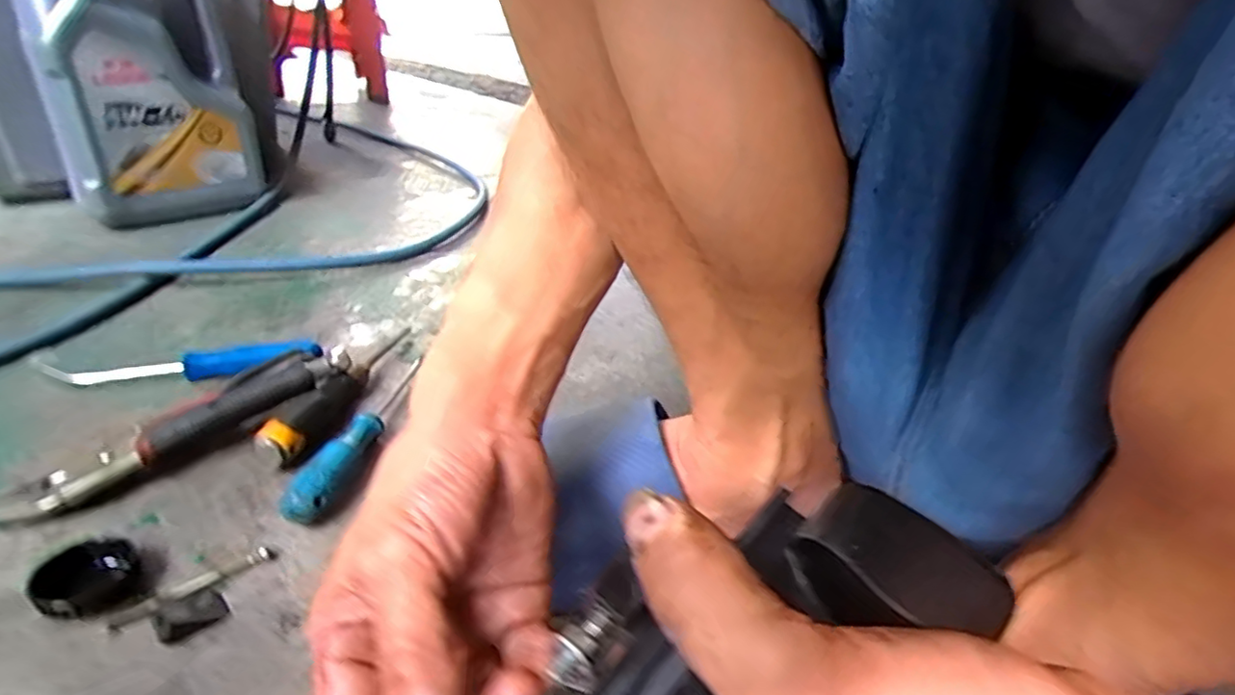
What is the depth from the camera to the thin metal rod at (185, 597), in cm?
34.4
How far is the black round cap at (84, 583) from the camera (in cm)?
33.5
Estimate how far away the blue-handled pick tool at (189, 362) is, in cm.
51.2
